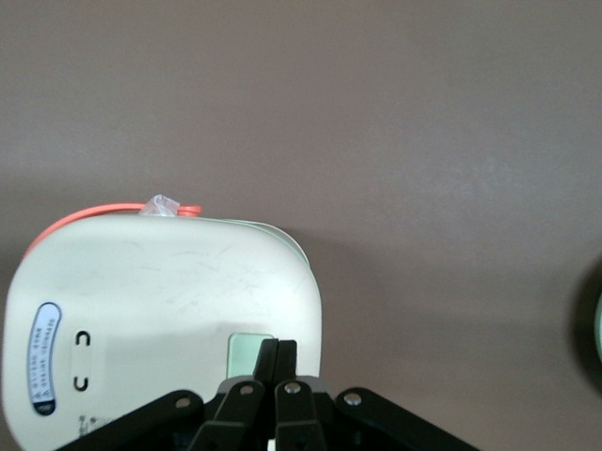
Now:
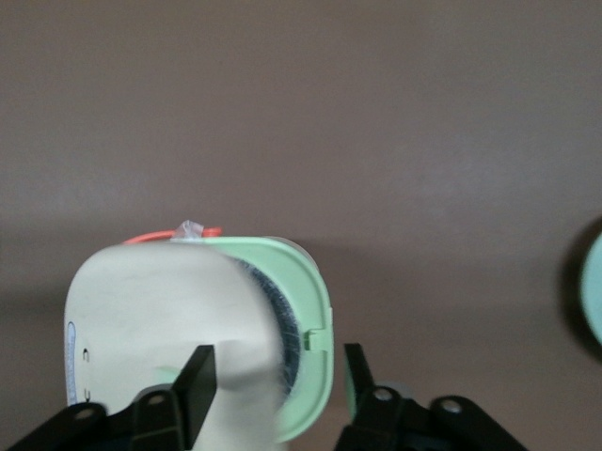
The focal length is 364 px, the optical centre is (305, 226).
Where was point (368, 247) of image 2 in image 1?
[367, 246]
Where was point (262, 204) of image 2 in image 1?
[254, 184]
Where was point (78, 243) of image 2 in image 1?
[37, 205]
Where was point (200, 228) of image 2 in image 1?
[176, 205]
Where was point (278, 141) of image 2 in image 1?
[280, 114]
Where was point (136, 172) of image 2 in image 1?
[113, 131]
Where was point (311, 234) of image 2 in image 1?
[306, 224]
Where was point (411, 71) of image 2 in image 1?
[440, 52]
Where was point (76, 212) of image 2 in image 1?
[38, 169]
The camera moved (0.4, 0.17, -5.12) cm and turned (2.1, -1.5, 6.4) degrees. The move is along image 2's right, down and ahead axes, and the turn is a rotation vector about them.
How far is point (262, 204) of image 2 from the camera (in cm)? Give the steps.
In image 1: (254, 184)
Lens distortion: small
Corrected for the turn = (254, 184) rotated by (-2.1, 1.5, -6.4) degrees = (260, 203)
Shift in x = 260 - 262 = -2 px, too small to triangulate
Estimated depth ≈ 43.1 cm
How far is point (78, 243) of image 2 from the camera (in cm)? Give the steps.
In image 1: (37, 205)
Lens distortion: small
Corrected for the turn = (37, 205) rotated by (-2.1, 1.5, -6.4) degrees = (51, 248)
Shift in x = 51 - 78 = -27 px
Pixels from centre = 51 - 305 = -254 px
Depth = (focal length · move right - pixels from centre · move ahead) / shift = (364 · 0.4 - (-254) · (-5.12)) / (-27) = (145.6 - 1300.48) / (-27) = -1154.88 / (-27) = 42.8 cm
